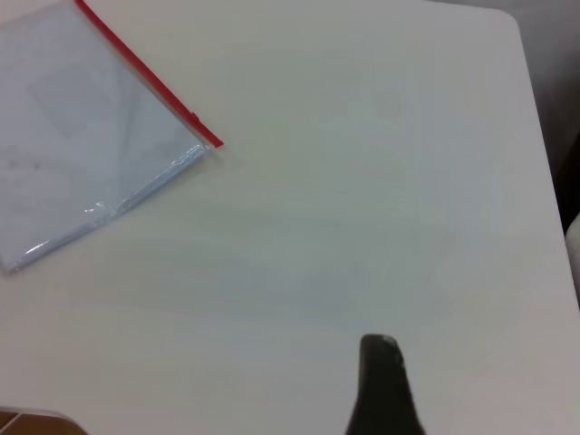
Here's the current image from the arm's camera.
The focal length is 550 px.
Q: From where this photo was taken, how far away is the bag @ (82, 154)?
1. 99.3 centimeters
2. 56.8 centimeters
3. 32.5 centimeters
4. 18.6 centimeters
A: 2
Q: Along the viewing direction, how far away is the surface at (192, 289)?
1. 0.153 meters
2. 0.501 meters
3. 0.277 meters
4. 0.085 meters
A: 2
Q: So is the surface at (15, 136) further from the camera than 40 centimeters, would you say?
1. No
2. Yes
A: 2
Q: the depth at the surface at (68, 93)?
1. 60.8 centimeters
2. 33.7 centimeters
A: 1
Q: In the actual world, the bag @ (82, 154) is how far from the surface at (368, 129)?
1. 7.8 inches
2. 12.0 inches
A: 2
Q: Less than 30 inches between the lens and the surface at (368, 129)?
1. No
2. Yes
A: 2
